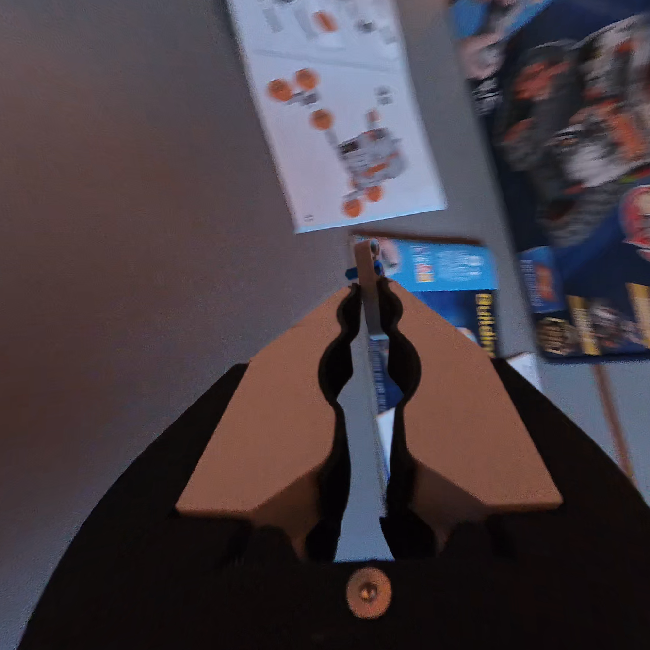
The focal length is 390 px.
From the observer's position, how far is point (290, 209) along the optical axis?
0.223 metres

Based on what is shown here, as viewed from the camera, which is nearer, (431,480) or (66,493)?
(431,480)

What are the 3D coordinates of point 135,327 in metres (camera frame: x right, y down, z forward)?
(-0.080, 0.001, 0.182)

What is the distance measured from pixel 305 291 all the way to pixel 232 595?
17.7 centimetres

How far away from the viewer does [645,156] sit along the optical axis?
0.218m

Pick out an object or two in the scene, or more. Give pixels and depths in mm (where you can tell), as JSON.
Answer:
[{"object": "grey table", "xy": [86, 108], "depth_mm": 185}, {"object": "flat grey bar", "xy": [367, 274]}]

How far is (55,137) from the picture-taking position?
178 mm

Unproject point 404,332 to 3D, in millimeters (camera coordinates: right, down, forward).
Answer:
(22, 2, 103)

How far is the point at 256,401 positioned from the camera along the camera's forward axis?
8.7cm

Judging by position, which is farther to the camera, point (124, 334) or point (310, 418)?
point (124, 334)

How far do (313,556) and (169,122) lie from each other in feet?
0.737

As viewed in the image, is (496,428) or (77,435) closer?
(496,428)

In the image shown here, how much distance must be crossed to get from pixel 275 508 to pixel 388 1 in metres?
0.337

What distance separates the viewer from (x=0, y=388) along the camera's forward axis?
159 mm

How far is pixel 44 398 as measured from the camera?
0.540ft

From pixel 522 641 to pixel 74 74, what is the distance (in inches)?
9.48

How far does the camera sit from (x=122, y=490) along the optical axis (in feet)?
0.238

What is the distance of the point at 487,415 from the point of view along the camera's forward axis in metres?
0.077
